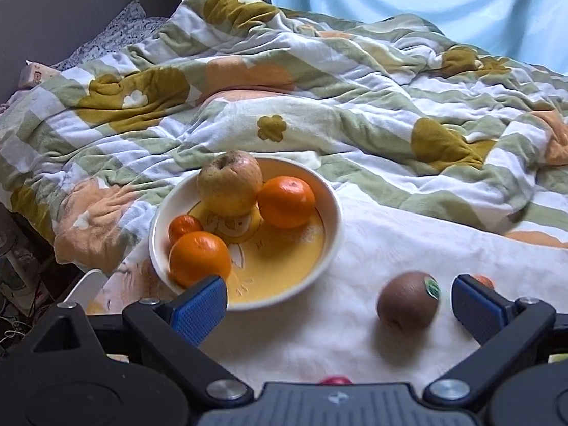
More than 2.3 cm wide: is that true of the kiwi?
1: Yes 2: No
1

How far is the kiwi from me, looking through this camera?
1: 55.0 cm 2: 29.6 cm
2

